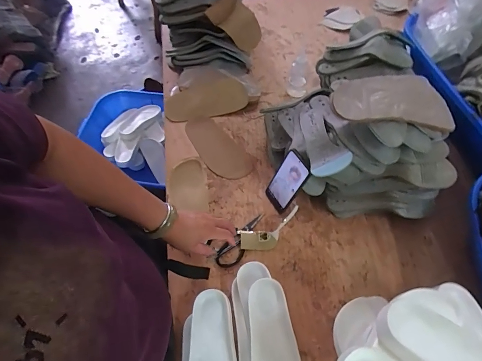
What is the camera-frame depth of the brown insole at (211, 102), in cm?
93.3
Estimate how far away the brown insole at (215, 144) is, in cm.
87.8
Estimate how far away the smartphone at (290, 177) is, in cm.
74.0
